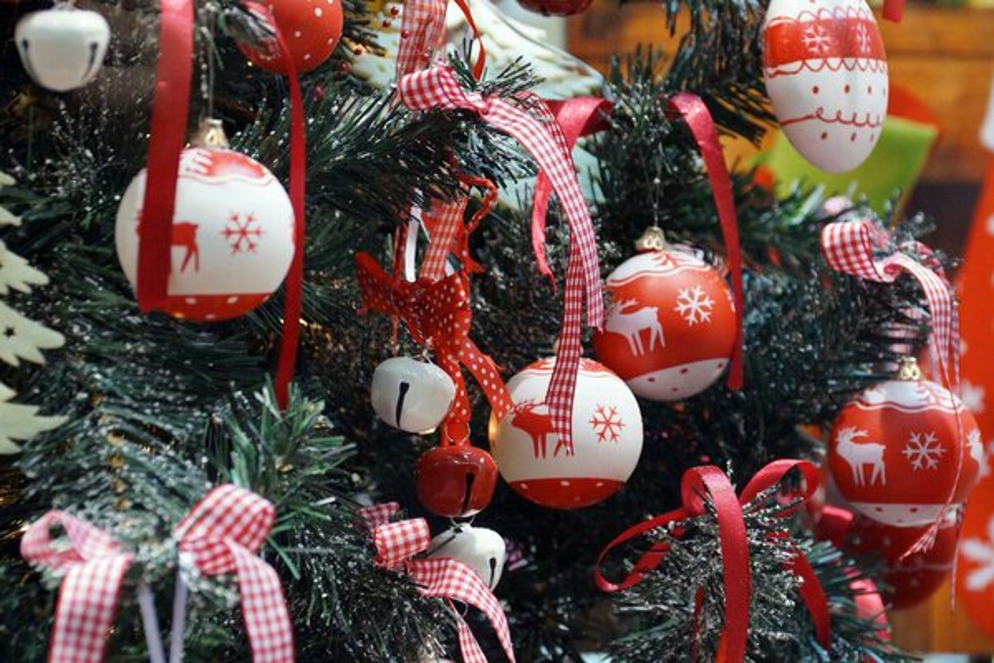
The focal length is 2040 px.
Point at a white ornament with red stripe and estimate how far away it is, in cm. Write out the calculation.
Location: (217, 232)
Endpoints: (212, 320), (217, 123)
Size in the image = √((217 - 212)² + (320 - 123)²) = 197 px
Actual size ≈ 8.0 cm
Depth = focal length · actual size / size in the image = 2040 · 8.0 / 197 = 82.8 cm
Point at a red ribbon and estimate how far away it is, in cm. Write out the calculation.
Location: (721, 206)
Endpoints: (698, 96), (741, 385)
Size in the image = √((741 - 698)² + (385 - 96)²) = 292 px
Actual size ≈ 15.8 cm
Depth = focal length · actual size / size in the image = 2040 · 15.8 / 292 = 110.4 cm
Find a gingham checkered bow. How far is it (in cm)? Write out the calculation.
Location: (570, 199)
Endpoints: (441, 63), (570, 445)
Size in the image = √((570 - 441)² + (445 - 63)²) = 403 px
Actual size ≈ 18.4 cm
Depth = focal length · actual size / size in the image = 2040 · 18.4 / 403 = 93.1 cm
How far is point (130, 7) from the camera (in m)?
0.876
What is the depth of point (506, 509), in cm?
116.3
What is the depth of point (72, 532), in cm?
79.2
